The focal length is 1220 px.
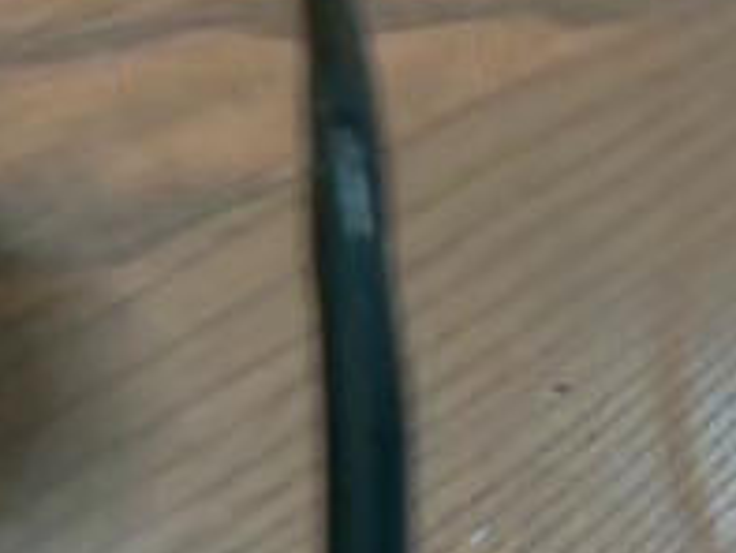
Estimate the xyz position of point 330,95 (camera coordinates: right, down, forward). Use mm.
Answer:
(-5, -23, 152)

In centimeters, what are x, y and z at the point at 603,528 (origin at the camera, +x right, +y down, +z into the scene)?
(3.5, 3.7, 17.9)

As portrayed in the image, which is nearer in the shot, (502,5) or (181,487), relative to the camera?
(181,487)

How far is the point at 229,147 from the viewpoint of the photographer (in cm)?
14.2

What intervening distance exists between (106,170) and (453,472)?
0.062 m

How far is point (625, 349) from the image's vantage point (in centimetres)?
18.4

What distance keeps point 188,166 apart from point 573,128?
0.066m

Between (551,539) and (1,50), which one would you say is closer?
(1,50)

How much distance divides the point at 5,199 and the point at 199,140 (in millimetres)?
25

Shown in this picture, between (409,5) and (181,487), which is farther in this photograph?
(409,5)

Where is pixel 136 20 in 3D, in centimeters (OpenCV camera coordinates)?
(-2.6, -2.9, 13.5)

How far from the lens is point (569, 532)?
17.4 cm

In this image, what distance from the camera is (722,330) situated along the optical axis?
20.0cm

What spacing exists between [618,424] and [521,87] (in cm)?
5.2

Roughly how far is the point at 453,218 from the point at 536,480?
0.127 ft

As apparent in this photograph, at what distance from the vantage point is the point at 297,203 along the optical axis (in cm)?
14.8

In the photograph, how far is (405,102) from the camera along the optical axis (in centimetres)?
16.0

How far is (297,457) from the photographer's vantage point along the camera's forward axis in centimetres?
14.5

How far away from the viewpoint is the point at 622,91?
0.615 feet

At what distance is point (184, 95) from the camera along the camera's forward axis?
0.139 m
